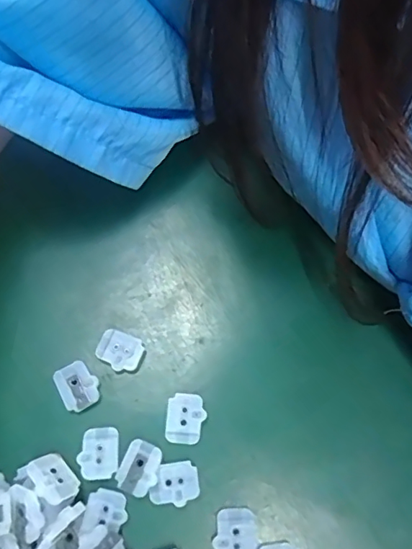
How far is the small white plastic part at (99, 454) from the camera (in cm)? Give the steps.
Edge pixels: (97, 427), (97, 480)
Actual span ~ 2.3 cm
Span in pixels = 480 - 427 = 53 px
Focal length ~ 500 px
Distance = focal length * actual span / span in pixels = 500 * 2.3 / 53 = 21.7 cm
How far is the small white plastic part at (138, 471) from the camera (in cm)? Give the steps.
Edge pixels: (151, 444), (129, 493)
Actual span ~ 2.3 cm
Span in pixels = sqrt((151 - 129)**2 + (493 - 444)**2) = 54 px
Distance = focal length * actual span / span in pixels = 500 * 2.3 / 54 = 21.3 cm
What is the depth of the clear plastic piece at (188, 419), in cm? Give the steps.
Edge pixels: (185, 393), (185, 444)
Actual span ~ 2.3 cm
Span in pixels = 444 - 393 = 51 px
Distance = focal length * actual span / span in pixels = 500 * 2.3 / 51 = 22.5 cm
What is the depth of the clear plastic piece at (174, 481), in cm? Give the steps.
Edge pixels: (149, 490), (200, 490)
Actual span ~ 2.2 cm
Span in pixels = 200 - 149 = 51 px
Distance = focal length * actual span / span in pixels = 500 * 2.2 / 51 = 21.6 cm
